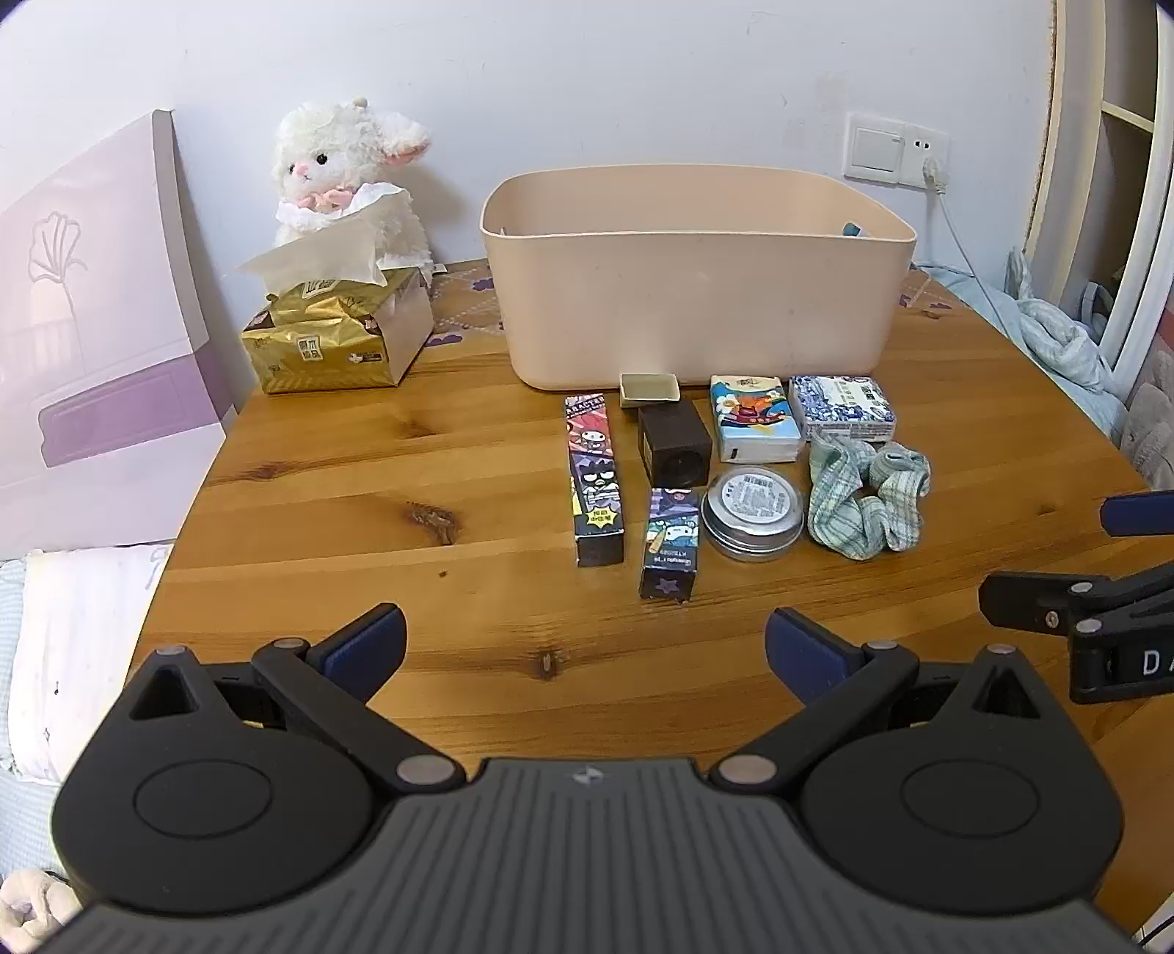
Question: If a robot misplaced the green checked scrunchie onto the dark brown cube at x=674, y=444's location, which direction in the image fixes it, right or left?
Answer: right

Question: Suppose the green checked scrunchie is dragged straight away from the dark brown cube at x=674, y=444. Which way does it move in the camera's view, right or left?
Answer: right

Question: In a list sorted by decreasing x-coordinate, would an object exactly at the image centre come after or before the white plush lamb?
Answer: before

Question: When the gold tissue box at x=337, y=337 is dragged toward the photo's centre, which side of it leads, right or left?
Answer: right

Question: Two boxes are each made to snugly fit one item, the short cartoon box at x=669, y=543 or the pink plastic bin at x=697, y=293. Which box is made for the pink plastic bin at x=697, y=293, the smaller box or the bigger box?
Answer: the bigger box

